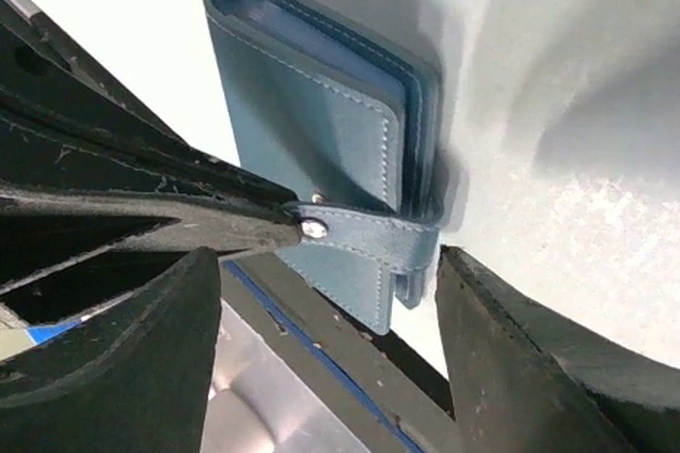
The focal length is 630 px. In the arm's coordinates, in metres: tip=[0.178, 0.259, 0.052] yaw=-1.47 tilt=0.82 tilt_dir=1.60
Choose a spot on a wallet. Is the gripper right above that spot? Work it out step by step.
Wallet: at (331, 93)
Spot straight below the gripper: (412, 191)
Offset right in the image: about -0.024 m
Offset up in the image: about 0.023 m
Image right, in the arm's axes = (cos(yaw), sin(yaw)) = (cos(-1.47), sin(-1.47)) = (0.101, -0.995)
Image up, in the arm's axes = (-sin(yaw), cos(yaw)) = (0.995, 0.101)
Move = offset right * image right + offset up * image up = -0.024 * (0.101, -0.995) + 0.023 * (0.995, 0.101) = (0.020, 0.026) m
Goal = tip + move = (0.178, 0.259) + (0.020, 0.026) = (0.198, 0.285) m
Distance to move = sqrt(0.020^2 + 0.026^2) = 0.033 m
Lined up (within 0.02 m)? 0.033 >= 0.02, so no
